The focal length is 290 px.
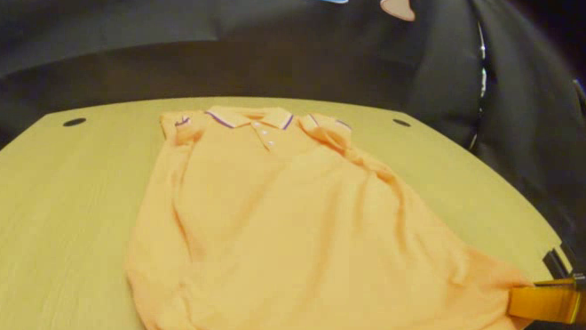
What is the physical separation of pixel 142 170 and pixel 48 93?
62.5 centimetres

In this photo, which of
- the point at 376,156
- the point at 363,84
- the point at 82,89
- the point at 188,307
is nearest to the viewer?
the point at 188,307

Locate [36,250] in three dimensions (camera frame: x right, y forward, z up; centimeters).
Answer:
(-24.2, 17.8, -8.3)

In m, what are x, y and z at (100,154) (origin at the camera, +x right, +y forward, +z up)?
(-0.300, 0.381, 0.033)

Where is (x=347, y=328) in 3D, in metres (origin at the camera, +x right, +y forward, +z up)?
(0.049, 0.172, -0.125)

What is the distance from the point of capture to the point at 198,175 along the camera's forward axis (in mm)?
340

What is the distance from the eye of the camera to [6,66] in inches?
19.73

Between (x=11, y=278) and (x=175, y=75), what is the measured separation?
706 mm

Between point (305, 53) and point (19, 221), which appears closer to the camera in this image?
point (19, 221)

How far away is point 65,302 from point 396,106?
1.030 m

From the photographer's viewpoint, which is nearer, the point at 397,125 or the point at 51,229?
the point at 51,229

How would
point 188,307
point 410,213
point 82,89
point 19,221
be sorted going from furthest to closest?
point 82,89 → point 410,213 → point 19,221 → point 188,307

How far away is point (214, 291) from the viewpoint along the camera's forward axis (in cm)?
18.1

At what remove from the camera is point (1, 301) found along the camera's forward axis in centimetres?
11.3

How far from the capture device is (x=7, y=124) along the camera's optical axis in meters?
0.575

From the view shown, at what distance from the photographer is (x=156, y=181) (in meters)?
0.314

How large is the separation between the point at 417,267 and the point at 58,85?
95.1 centimetres

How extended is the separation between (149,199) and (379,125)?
62.3 cm

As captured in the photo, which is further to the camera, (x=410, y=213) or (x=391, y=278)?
(x=410, y=213)

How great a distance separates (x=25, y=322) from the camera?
109 mm

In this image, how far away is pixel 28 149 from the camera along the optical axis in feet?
1.236

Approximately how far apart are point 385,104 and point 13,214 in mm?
1009

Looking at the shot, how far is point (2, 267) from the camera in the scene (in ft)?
0.471
